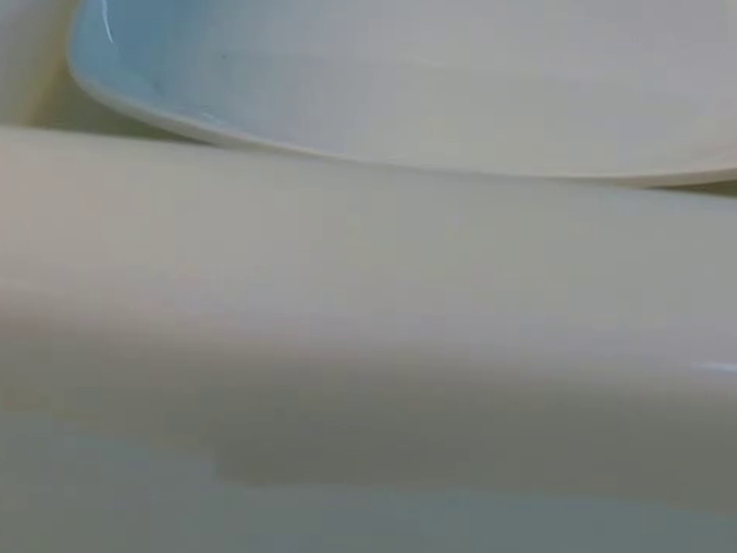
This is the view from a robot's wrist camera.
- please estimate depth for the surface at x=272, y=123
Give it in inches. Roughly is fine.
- About 15 inches.
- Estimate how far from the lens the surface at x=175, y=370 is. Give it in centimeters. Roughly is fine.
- About 13 centimeters.
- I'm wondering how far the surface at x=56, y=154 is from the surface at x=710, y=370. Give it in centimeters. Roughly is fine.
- About 7 centimeters.
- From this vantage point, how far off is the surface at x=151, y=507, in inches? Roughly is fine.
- About 7 inches.
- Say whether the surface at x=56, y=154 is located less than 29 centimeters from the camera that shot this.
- Yes.
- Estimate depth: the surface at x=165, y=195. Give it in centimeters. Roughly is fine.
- About 14 centimeters.
